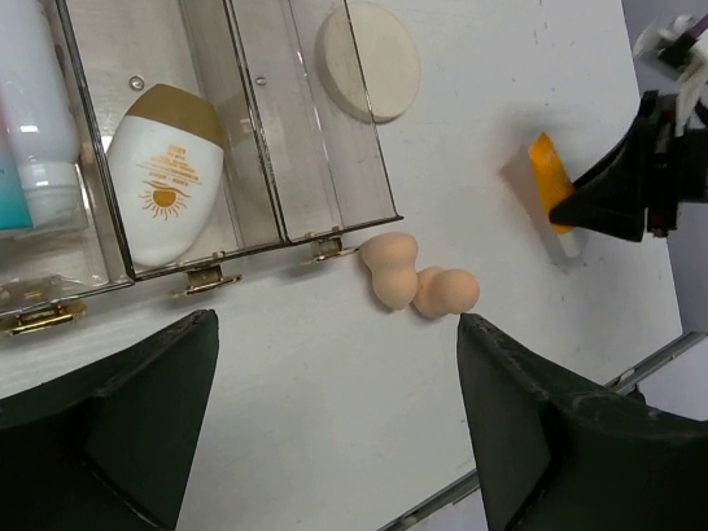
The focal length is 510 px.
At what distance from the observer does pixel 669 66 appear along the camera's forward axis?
0.34 meters

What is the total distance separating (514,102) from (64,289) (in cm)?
41.8

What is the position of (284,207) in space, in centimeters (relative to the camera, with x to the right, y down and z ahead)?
(-4.7, -3.9, 34.4)

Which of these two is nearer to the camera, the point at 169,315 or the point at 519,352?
the point at 519,352

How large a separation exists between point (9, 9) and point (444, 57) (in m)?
0.32

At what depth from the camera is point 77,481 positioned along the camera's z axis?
76mm

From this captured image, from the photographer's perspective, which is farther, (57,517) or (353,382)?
(353,382)

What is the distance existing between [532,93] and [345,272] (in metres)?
0.28

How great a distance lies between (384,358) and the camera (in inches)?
15.03

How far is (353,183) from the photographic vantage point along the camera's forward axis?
348 mm

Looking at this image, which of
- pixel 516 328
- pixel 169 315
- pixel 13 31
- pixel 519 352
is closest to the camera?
pixel 519 352

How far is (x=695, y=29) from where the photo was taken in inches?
13.14

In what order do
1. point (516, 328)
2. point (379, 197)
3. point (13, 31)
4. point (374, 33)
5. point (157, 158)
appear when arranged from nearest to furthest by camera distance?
point (13, 31), point (157, 158), point (379, 197), point (374, 33), point (516, 328)

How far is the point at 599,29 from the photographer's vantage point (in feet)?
1.89

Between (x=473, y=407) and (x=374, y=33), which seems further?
(x=374, y=33)

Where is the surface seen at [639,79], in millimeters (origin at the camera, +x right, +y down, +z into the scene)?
(355, -231, 627)

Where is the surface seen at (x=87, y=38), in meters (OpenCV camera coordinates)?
(-0.149, -0.127, 0.281)

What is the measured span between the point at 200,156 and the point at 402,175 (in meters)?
0.17

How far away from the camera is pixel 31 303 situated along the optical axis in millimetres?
210

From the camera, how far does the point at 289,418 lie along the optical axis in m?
0.34

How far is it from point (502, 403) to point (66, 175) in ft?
0.73

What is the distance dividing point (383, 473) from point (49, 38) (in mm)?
338

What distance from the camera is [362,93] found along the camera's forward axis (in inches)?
14.30
